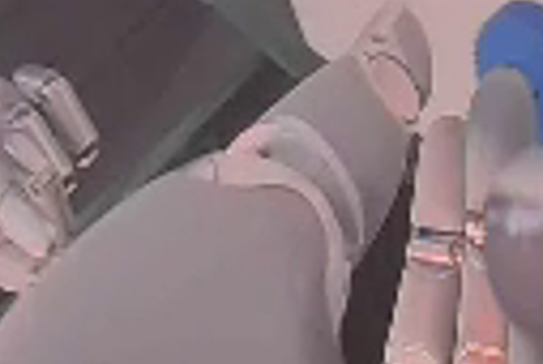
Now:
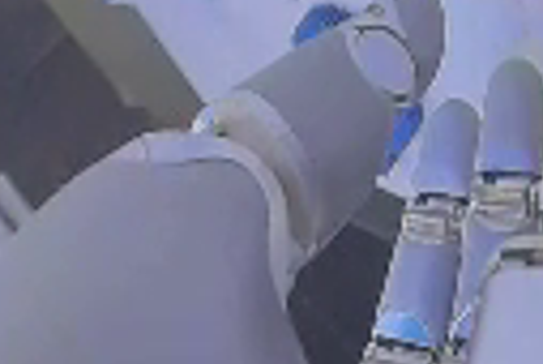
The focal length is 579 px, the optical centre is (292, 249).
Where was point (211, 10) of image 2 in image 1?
out of view
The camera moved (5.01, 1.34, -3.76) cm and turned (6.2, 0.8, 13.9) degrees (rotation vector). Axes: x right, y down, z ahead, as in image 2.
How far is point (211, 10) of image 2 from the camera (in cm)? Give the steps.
Match in image 1: out of view, so can't triangulate
Estimated depth ≈ 28.7 cm
